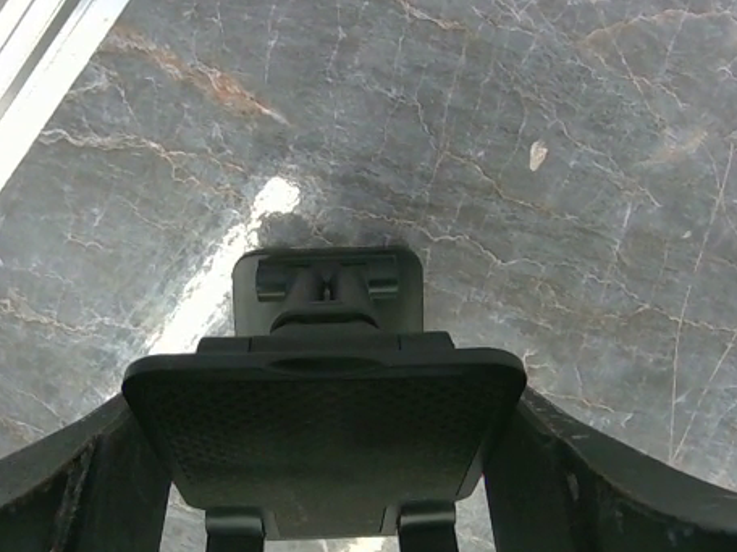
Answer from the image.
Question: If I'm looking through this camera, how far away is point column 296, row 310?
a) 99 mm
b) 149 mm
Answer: b)

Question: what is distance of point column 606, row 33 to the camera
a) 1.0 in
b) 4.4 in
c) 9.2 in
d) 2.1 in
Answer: c)

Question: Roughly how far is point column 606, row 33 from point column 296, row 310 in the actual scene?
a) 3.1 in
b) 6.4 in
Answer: b)

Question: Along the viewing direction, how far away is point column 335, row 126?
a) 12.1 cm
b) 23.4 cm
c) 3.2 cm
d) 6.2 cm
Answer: b)

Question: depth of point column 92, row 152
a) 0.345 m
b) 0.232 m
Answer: b)

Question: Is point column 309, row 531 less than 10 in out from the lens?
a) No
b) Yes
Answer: b)

